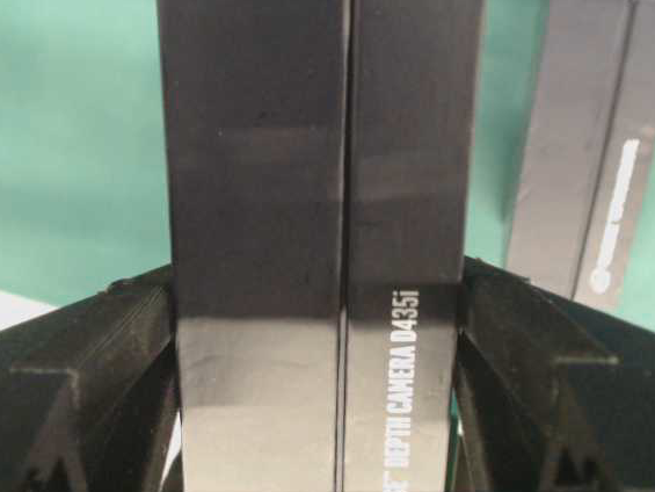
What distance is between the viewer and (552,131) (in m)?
0.331

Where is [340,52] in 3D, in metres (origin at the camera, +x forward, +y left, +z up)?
(0.111, -0.002, 0.028)

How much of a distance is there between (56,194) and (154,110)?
9.6 cm

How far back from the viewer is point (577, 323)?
10.7cm

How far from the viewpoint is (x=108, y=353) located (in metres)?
0.105

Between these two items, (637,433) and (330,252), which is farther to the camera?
(330,252)

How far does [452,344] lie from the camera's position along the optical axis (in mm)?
130

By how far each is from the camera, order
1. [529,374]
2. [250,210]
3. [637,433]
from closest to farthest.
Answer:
[637,433] < [529,374] < [250,210]

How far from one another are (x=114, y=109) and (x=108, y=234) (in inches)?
3.36

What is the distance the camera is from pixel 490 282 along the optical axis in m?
0.128

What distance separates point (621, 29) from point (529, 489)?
0.249 metres

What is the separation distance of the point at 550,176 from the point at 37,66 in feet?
1.049

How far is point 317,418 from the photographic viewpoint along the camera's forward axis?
5.48 inches

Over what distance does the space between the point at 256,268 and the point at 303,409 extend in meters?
0.030

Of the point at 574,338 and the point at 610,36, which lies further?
the point at 610,36

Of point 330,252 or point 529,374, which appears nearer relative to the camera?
point 529,374

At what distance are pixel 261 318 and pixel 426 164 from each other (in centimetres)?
3.9

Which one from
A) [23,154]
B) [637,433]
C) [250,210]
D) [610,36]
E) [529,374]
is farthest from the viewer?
[23,154]

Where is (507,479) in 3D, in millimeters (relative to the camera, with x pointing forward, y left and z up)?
(117, -28, -36)

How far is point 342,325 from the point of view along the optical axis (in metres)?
0.131

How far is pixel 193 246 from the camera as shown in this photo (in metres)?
0.125

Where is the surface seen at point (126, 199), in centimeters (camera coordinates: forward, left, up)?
(48.9, 13.0, 3.1)

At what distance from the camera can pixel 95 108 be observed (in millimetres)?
471
